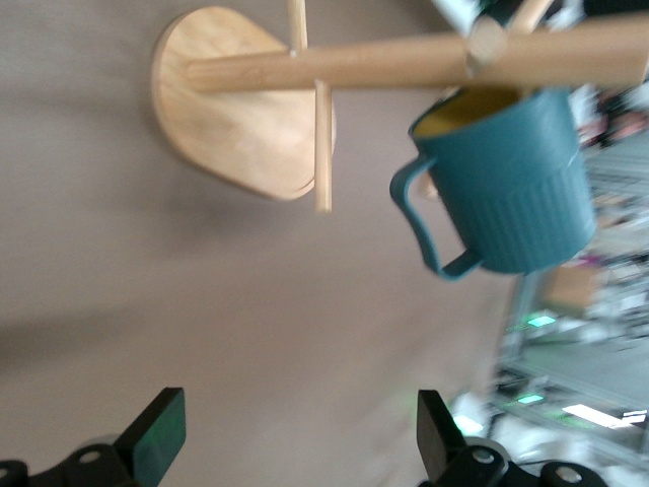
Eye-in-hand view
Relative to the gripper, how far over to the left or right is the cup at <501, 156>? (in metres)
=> 0.092 to the right
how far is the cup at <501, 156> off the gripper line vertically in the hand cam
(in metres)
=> 0.103 up
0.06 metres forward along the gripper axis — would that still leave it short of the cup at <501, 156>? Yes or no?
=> No
